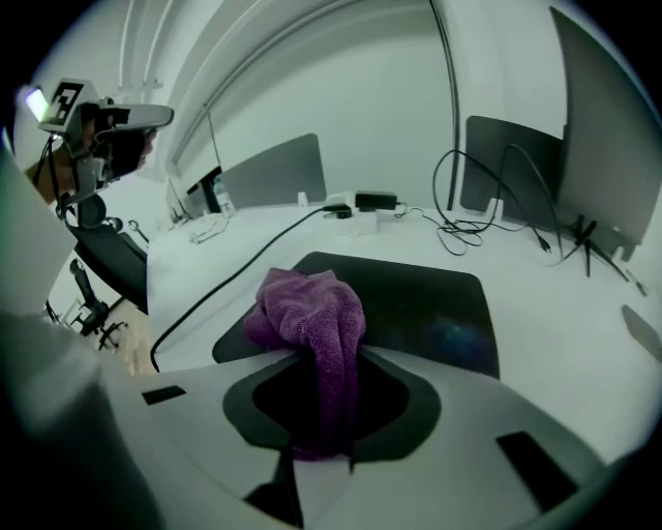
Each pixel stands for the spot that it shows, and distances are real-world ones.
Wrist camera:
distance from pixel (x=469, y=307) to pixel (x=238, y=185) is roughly 101.2cm
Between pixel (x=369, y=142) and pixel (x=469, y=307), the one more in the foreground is pixel (x=469, y=307).
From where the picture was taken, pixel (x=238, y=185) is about 72.4cm away.
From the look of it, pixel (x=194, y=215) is 124.5cm from the camera.
